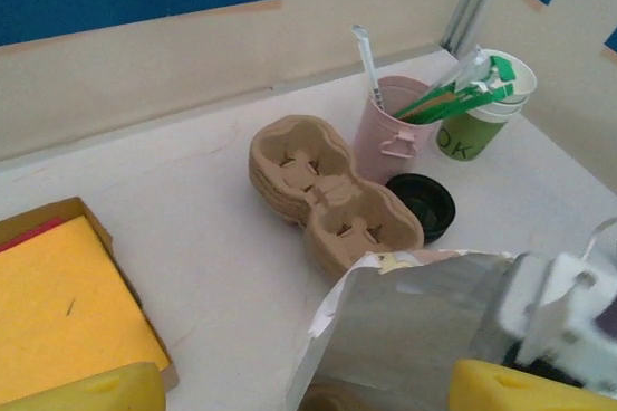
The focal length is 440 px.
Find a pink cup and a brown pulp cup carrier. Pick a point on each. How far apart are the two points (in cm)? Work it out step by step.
Pink cup: pixel (385, 143), depth: about 52.0 cm
Brown pulp cup carrier: pixel (301, 164), depth: about 52.4 cm
Gap in the image plane: about 10.2 cm
Depth gap = 52.4 - 52.0 = 0.4 cm
Total distance = sqrt(gap in the image plane^2 + depth gap^2) = sqrt(10.2^2 + 0.4^2) = 10.2 cm
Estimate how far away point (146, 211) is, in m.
0.509
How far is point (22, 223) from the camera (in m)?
0.423
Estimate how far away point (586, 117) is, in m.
0.716
